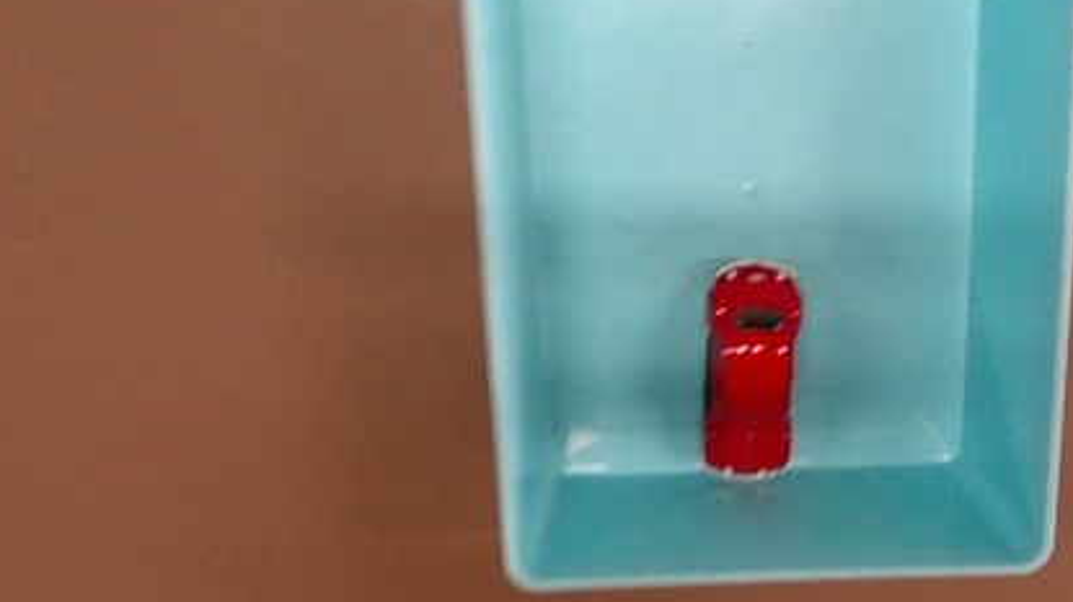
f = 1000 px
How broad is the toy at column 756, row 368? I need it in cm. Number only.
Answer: 4.1
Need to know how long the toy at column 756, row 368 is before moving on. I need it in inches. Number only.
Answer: 4.2
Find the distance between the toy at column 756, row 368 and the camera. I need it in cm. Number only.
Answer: 46.5
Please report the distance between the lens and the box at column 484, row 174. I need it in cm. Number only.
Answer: 41.0
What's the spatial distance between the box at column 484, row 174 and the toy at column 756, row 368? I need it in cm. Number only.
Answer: 15.5
